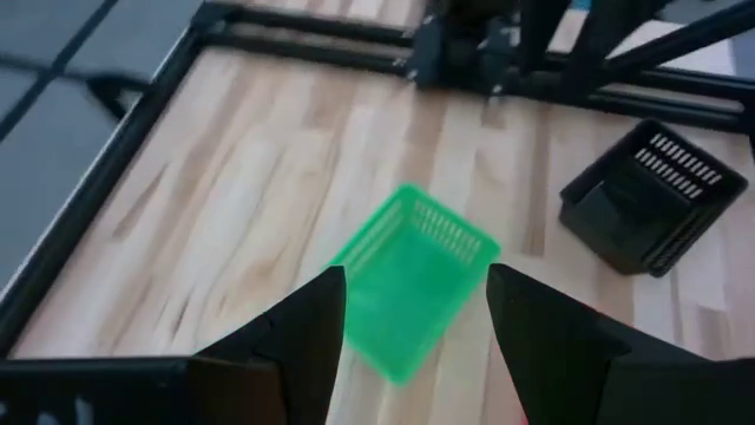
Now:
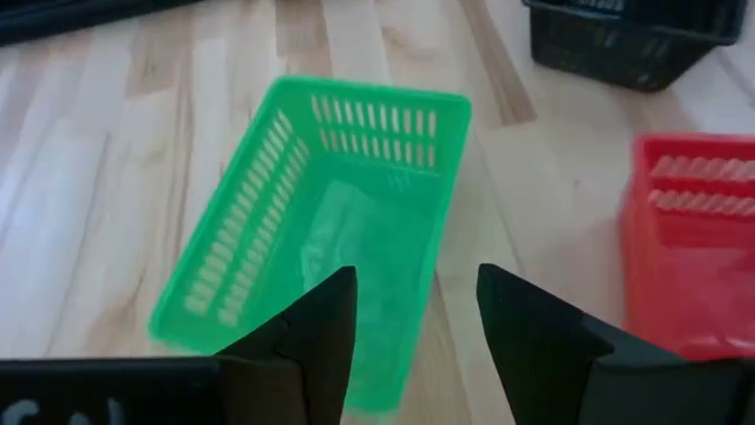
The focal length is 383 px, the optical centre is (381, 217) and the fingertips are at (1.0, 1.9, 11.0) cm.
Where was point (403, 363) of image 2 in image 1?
[418, 358]
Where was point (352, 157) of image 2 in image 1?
[425, 233]
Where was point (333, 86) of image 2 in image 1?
[431, 201]
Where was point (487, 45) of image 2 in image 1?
[536, 195]
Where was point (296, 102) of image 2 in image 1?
[408, 199]
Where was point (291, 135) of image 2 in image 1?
[397, 211]
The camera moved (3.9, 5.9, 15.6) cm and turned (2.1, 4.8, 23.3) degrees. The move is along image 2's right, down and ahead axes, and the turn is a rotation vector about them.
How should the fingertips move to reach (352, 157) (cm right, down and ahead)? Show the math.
Same point in image 1: (425, 233)
Lens distortion: small
Corrected for the turn = (425, 233) rotated by (-2.1, -4.8, -23.3) degrees = (399, 234)
Disparity in y = 234 - 157 = 77 px
Pixels from centre = 234 - 217 = 17 px
Depth = (focal length × move down - pixels from centre × move ahead) / disparity = (383 × 5.9 - 17 × 15.6) / 77 = (2259.7 - 265.2) / 77 = 1994.5 / 77 = 25.9 cm
Right of the camera = (x - centre x) × depth / focal length = (352 - 381) × 25.9 / 383 = -2.0 cm
Down from the camera = (y - centre y) × depth / focal length = (157 - 217) × 25.9 / 383 = -4.1 cm
From the fingertips = (right, down, depth) - fingertips = (-2.0, -4.1, 25.9) - (1.0, 1.9, 11.0) = (-3.0, -6.0, 14.9) cm
Between the fingers? no
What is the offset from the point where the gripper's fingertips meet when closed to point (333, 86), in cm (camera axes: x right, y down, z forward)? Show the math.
Same point in image 1: (431, 201)
Lens distortion: small
Corrected for the turn = (431, 201) rotated by (-2.1, -4.8, -23.3) degrees = (392, 203)
Disparity in y = 203 - 86 = 117 px
Pixels from centre = 203 - 217 = -14 px
Depth = (focal length × move down - pixels from centre × move ahead) / disparity = (383 × 5.9 - (-14) × 15.6) / 117 = (2259.7 - (-218.4)) / 117 = 2478.1 / 117 = 21.2 cm
Right of the camera = (x - centre x) × depth / focal length = (333 - 381) × 21.2 / 383 = -2.7 cm
Down from the camera = (y - centre y) × depth / focal length = (86 - 217) × 21.2 / 383 = -7.3 cm
From the fingertips = (right, down, depth) - fingertips = (-2.7, -7.3, 21.2) - (1.0, 1.9, 11.0) = (-3.7, -9.2, 10.2) cm
Between the fingers? no
